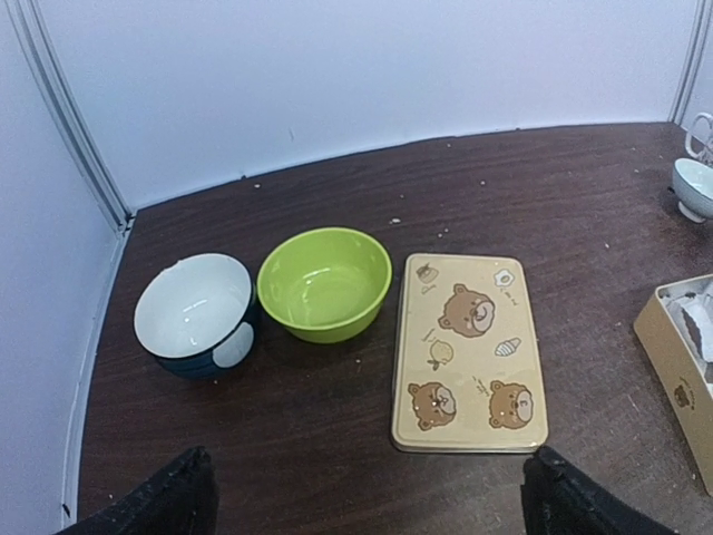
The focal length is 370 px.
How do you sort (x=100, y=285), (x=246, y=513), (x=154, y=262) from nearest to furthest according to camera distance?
(x=246, y=513), (x=154, y=262), (x=100, y=285)

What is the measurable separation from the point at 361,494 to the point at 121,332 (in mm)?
303

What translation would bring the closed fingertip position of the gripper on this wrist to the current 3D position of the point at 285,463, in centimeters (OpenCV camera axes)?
(-6.2, 8.4, 16.1)

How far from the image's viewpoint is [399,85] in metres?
0.511

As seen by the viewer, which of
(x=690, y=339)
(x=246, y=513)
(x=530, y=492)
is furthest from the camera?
(x=690, y=339)

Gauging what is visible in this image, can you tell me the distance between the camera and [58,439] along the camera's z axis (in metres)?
0.284

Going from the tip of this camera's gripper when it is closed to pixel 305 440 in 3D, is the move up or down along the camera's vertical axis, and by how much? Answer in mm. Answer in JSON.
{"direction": "down", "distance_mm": 70}

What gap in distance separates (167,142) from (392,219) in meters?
0.360

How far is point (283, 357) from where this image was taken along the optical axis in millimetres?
318

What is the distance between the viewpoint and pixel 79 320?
388 mm

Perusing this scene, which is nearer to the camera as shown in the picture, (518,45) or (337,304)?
(337,304)

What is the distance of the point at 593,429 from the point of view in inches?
9.59

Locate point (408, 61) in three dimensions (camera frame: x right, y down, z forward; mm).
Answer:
(61, -319, 487)

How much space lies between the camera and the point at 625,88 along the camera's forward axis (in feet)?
1.885

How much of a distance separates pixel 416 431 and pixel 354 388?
0.211 feet

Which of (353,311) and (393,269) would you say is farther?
(393,269)

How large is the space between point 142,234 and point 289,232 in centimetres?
23.2

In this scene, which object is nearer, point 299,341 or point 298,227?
point 299,341

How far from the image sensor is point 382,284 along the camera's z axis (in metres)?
0.308

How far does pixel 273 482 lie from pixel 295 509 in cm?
2.8

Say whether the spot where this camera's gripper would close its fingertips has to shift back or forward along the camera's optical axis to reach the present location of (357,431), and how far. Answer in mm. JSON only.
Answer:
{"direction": "forward", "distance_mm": 175}

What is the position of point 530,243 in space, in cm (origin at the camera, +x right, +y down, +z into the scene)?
(18.1, -4.0, 38.7)

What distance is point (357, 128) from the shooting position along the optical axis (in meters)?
0.549

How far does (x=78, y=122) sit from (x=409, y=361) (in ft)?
1.817

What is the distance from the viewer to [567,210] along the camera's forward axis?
420 mm

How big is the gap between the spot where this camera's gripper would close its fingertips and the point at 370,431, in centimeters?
18.5

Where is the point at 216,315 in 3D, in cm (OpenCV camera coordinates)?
(-13.7, 3.3, 32.3)
